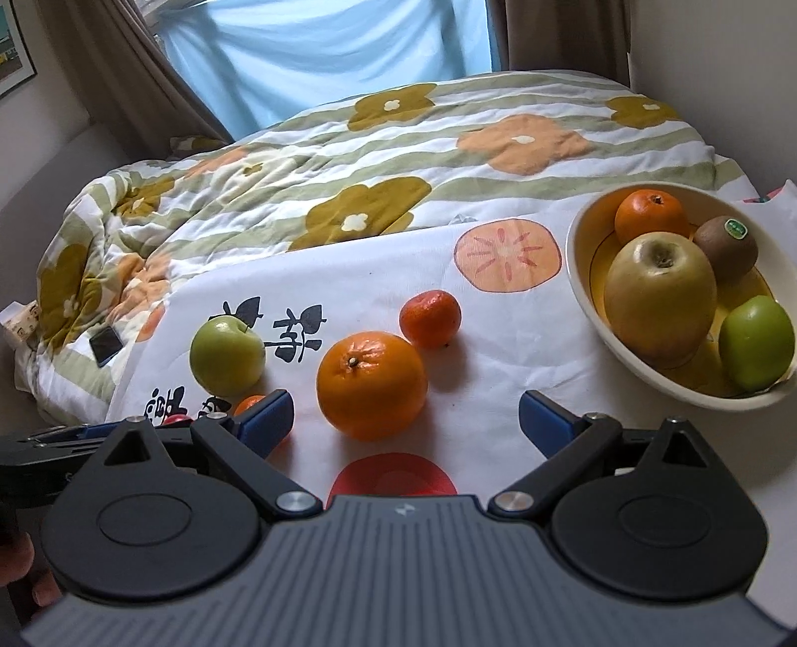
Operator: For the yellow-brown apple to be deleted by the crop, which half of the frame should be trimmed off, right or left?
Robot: right
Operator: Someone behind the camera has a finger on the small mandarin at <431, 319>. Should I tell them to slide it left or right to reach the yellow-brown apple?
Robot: right
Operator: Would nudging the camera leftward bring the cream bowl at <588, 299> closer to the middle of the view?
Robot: no
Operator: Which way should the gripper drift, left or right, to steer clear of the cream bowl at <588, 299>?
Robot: left
